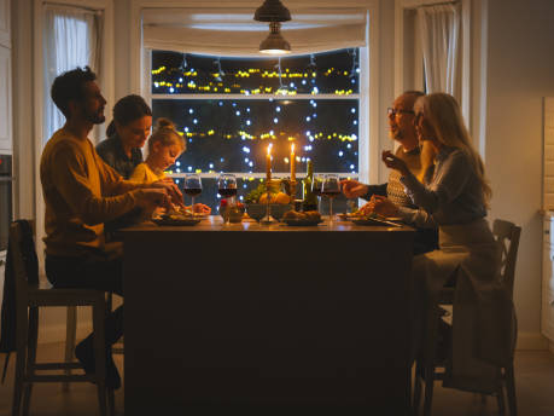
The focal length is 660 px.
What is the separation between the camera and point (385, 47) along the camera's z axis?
5053 millimetres

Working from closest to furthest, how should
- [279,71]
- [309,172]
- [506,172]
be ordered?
[309,172]
[506,172]
[279,71]

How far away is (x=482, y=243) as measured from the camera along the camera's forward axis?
2971 millimetres

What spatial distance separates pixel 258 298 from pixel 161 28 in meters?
3.18

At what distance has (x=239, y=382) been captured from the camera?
2.66 meters

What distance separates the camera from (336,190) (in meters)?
2.89

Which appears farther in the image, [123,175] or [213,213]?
[213,213]

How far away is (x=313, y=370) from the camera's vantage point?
8.71 ft

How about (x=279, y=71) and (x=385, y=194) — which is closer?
(x=385, y=194)

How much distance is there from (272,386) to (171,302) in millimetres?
527

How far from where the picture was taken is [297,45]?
517 centimetres

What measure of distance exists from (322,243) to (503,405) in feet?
4.45

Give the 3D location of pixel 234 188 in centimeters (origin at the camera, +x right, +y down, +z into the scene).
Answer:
(-19, -9, 295)

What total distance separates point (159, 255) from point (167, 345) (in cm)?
36

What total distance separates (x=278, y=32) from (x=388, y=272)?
1.78 m

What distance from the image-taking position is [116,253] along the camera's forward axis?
9.94 ft

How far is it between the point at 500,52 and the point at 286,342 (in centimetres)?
287

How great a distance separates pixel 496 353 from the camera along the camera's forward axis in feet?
9.46

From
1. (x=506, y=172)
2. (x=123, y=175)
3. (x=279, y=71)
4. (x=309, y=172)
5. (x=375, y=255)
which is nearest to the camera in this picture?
(x=375, y=255)

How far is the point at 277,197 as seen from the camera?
298 centimetres

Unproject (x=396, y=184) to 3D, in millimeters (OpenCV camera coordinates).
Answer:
(643, -127, 3529)

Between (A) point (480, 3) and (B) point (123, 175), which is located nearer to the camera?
(B) point (123, 175)

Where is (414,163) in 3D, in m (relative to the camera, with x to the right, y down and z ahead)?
(0.75, -0.24, 3.57)
